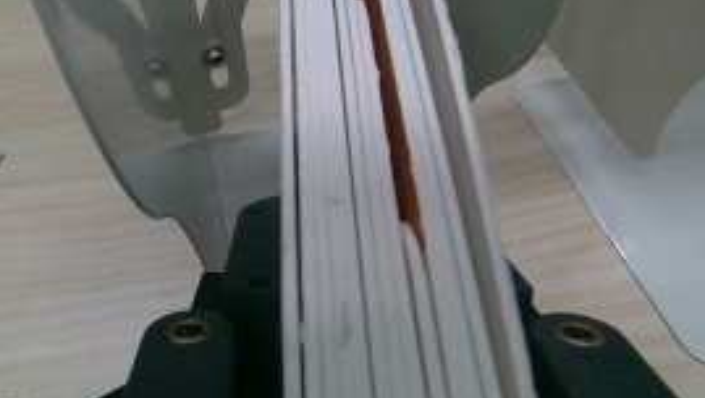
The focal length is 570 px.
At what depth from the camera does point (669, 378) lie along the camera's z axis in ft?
0.58

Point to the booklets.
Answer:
[389, 166]

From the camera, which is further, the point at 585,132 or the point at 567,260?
the point at 585,132

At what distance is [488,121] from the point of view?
244 mm

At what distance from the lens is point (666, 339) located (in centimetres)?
18.4

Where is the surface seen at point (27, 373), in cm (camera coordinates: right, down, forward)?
(-10.2, 5.5, 16.8)

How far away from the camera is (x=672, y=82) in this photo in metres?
0.18

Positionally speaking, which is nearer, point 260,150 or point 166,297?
point 166,297

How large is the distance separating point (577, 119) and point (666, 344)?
100mm

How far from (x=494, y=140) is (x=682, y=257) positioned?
7.9 cm

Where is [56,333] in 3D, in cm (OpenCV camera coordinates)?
(-9.7, 4.4, 17.7)

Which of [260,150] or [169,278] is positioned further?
[260,150]

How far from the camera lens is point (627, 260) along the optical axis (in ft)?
0.66

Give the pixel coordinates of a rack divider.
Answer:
(142, 61)

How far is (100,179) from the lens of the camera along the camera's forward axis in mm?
219

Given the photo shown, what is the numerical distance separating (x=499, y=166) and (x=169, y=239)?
0.423 feet

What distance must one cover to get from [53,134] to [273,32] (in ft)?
0.38

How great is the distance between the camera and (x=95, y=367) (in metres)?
0.17

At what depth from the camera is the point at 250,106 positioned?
24.5 centimetres
